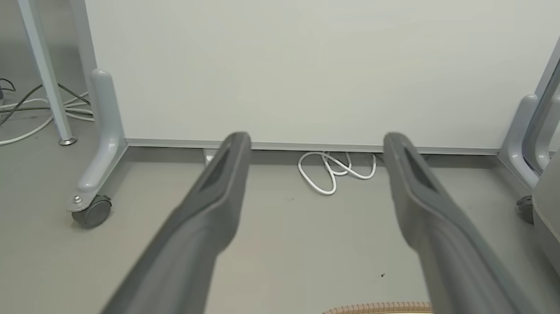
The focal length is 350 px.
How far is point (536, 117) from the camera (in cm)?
87.8
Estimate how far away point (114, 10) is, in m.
0.639
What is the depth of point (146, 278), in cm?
6.0
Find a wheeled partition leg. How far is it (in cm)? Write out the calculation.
Position in the image: (89, 205)
Edges: (87, 227), (113, 84)
Size in pixels = √((113 - 87)² + (227 - 84)²) = 145 px
Actual size ≈ 28.3 cm
Depth = focal length × actual size / size in pixels = 350 × 28.3 / 145 = 68.3 cm
